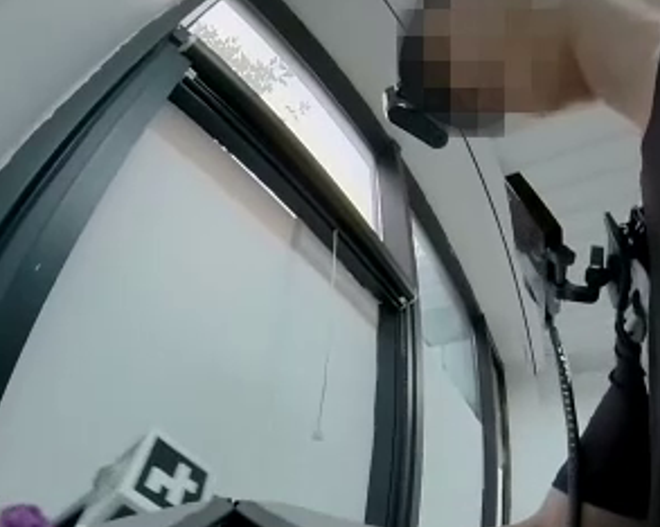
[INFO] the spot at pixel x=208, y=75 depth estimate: 53.7 cm
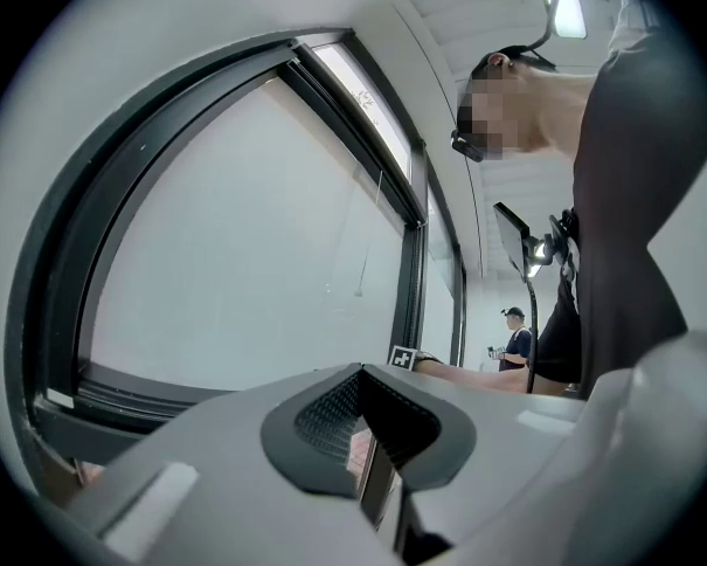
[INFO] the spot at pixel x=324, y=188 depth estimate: 43.7 cm
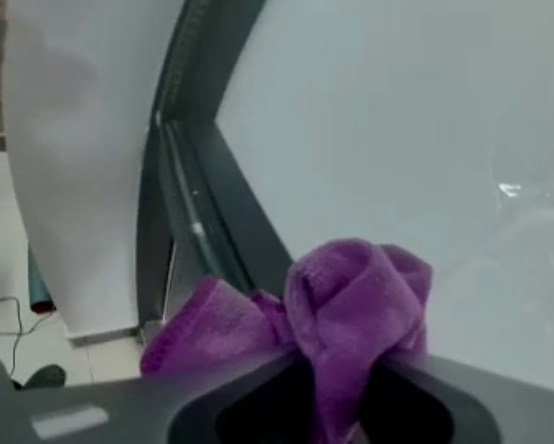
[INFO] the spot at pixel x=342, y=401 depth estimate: 7.9 cm
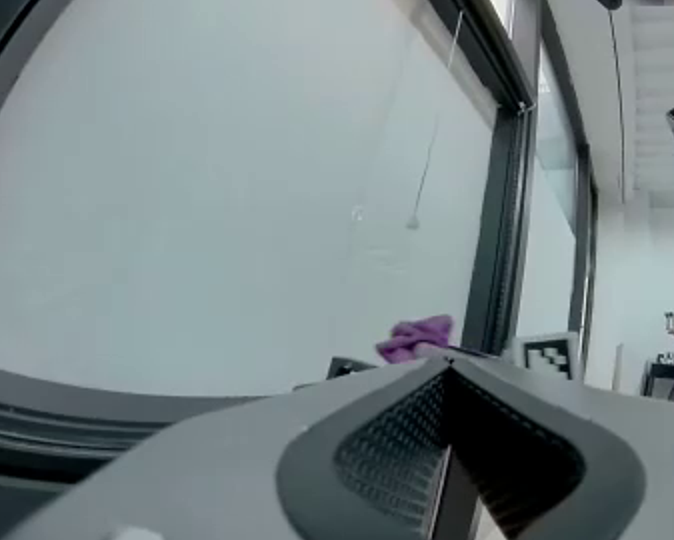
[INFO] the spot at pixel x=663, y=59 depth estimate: 82.2 cm
